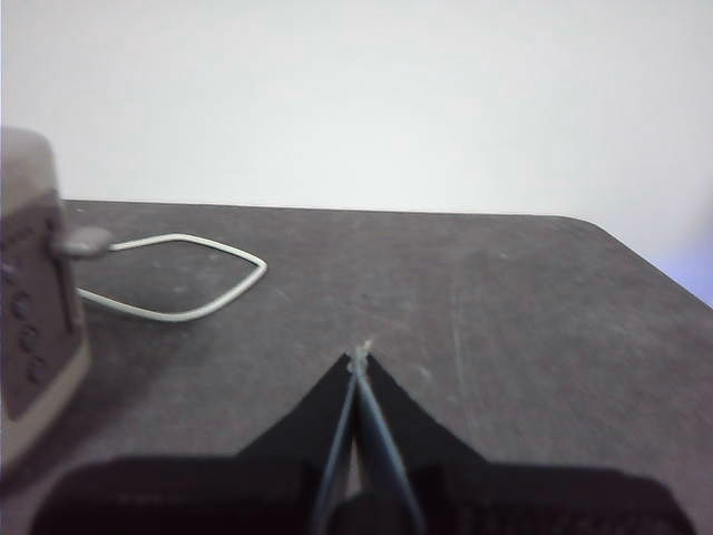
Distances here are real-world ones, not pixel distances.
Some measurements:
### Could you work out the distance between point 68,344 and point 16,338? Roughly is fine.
I get 2 inches.

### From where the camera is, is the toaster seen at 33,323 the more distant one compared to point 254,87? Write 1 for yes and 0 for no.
0

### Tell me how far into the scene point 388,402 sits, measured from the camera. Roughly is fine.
It's 4 inches away.

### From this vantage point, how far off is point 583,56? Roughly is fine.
Estimated at 27 inches.

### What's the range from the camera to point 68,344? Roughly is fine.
Approximately 12 inches.

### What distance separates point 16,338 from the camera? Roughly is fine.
Around 10 inches.

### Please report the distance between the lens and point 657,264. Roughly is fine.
I'd estimate 33 inches.

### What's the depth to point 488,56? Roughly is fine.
27 inches.

